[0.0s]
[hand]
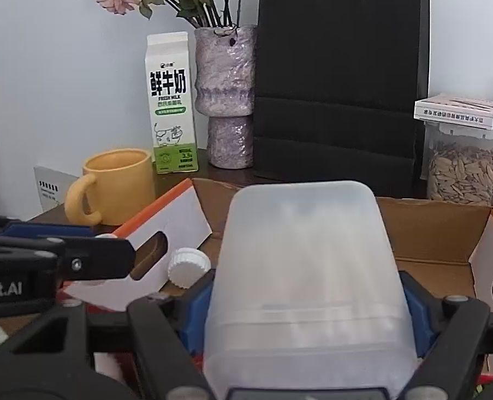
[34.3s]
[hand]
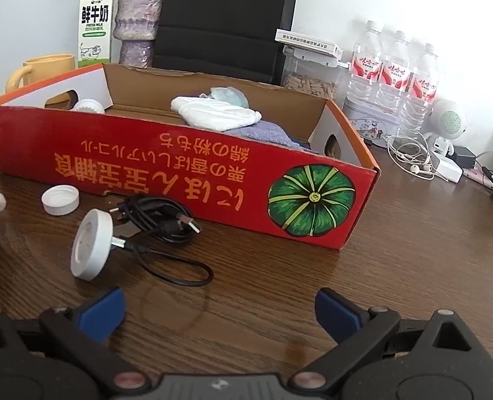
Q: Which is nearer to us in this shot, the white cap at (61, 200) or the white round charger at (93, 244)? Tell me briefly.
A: The white round charger is closest.
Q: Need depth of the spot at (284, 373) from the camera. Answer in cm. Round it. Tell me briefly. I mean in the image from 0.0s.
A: Roughly 9 centimetres.
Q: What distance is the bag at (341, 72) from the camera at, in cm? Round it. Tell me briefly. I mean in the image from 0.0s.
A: Around 53 centimetres.
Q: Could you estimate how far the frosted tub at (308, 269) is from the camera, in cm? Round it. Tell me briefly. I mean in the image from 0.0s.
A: Estimated at 12 centimetres.
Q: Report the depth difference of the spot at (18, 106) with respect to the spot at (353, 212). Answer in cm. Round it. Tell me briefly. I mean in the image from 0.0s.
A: Approximately 112 centimetres.
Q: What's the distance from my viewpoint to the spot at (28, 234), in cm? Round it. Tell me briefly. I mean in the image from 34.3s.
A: 17 centimetres or so.
